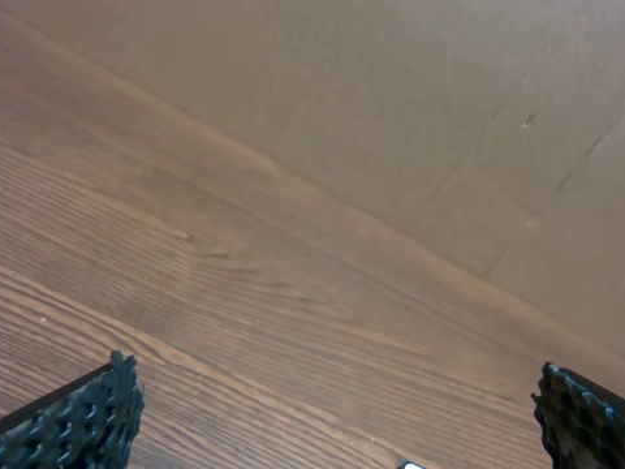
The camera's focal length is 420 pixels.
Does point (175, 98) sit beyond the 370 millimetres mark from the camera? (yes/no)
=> yes
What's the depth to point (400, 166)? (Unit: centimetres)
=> 60.4 centimetres
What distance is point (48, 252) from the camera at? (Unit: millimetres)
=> 310 millimetres
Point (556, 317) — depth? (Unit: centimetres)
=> 66.5 centimetres
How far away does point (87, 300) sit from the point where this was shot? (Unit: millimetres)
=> 293 millimetres
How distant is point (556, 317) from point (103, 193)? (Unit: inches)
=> 26.4 inches
